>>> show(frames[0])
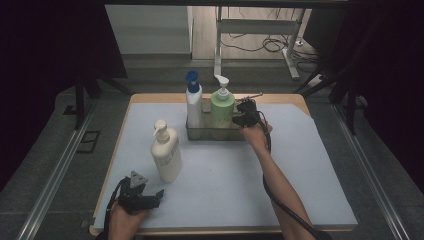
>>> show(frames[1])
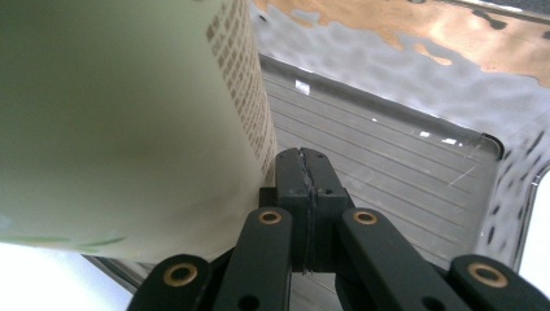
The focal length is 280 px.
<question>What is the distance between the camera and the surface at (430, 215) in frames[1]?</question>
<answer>Roughly 152 millimeters.</answer>
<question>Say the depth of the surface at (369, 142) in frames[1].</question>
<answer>About 173 millimeters from the camera.</answer>
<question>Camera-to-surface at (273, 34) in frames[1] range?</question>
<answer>188 millimeters, roughly.</answer>
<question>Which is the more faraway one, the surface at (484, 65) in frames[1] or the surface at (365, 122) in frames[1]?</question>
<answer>The surface at (365, 122) in frames[1] is more distant.</answer>
